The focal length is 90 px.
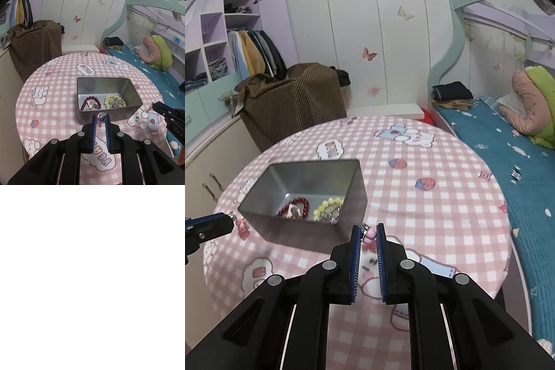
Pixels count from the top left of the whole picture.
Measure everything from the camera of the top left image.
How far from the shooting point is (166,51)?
0.968m

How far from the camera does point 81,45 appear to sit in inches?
56.71

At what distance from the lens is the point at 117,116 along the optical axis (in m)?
0.194

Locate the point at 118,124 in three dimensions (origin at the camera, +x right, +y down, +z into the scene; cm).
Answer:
(6.7, 8.3, 21.3)

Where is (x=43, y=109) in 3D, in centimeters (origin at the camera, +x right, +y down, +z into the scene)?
(-13.7, 4.6, 21.7)

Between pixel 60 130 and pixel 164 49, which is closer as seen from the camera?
pixel 60 130

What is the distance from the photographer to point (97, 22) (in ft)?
3.883

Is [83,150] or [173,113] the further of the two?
[173,113]

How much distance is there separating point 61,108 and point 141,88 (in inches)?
11.98

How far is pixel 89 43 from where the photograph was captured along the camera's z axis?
4.849ft

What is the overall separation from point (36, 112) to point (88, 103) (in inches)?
6.11

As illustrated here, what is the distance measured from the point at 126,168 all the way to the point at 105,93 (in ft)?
0.800

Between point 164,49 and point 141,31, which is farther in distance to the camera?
point 141,31

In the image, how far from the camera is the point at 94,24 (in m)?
1.203

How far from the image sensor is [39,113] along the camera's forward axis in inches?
8.11

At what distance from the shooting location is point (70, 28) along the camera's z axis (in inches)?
45.91

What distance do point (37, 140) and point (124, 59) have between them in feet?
4.237
